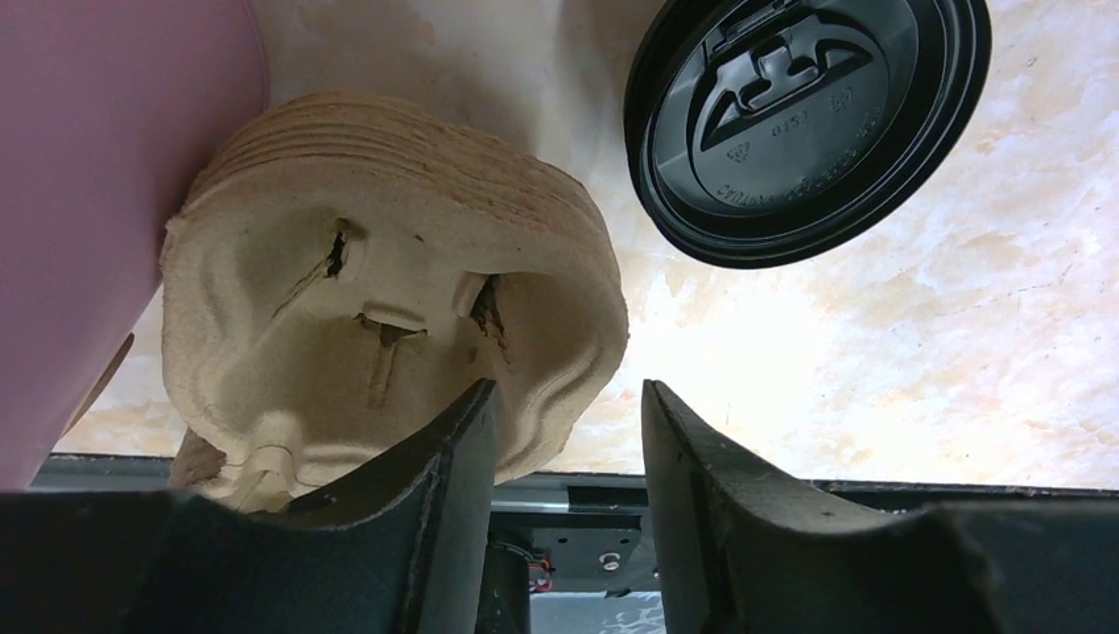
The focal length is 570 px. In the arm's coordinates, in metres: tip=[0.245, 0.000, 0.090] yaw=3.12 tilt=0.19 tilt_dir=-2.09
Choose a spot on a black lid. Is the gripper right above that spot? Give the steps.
Black lid: at (802, 99)
Spot straight below the gripper: (568, 383)
Gap right in the picture ≈ 0.070 m
Gap up in the picture ≈ 0.056 m
Picture right, in the arm's axes = (cos(yaw), sin(yaw)) = (cos(3.12), sin(3.12)) = (-1.000, 0.022)
Picture up, in the arm's axes = (-sin(yaw), cos(yaw)) = (-0.022, -1.000)
Move = gap right × picture right + gap up × picture up = 0.070 × (-1.000, 0.022) + 0.056 × (-0.022, -1.000) = (-0.071, -0.054) m
Target = tip + move = (0.245, 0.000) + (-0.071, -0.054) = (0.174, -0.054) m
Distance to move = √((-0.071)² + (-0.054)²) = 0.089 m
Lined up (within 0.02 m)? 0.089 ≥ 0.02, so no
